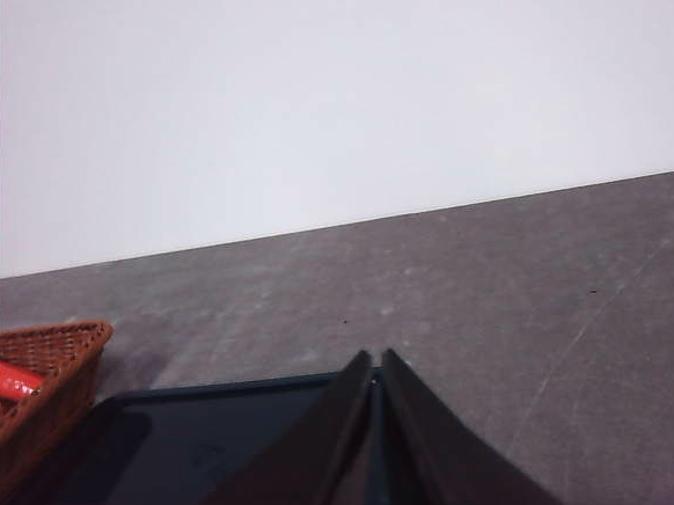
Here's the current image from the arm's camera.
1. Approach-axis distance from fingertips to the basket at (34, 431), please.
0.184 m
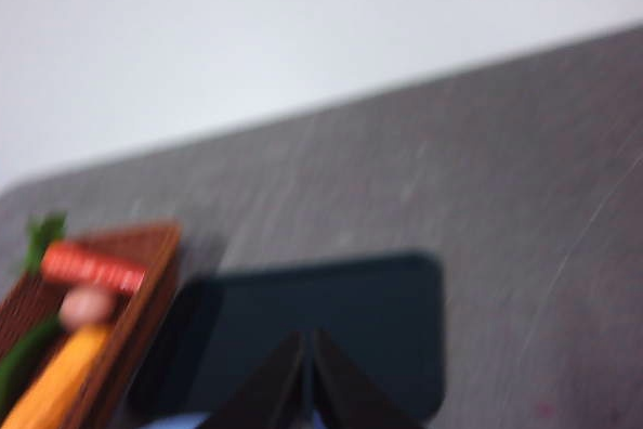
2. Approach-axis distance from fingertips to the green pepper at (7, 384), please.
0.253 m
